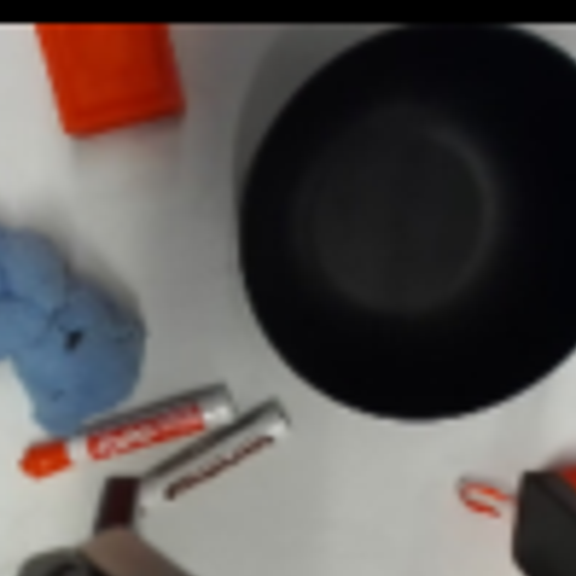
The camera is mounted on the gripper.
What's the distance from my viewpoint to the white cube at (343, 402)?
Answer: This photo doesn't show any white cube.
What's the depth of point (241, 520) in this frame?
Answer: 39.5 cm
What is the distance between the bowl at (439, 218) and point (480, 392), measured point to point?
Answer: 9.5 cm
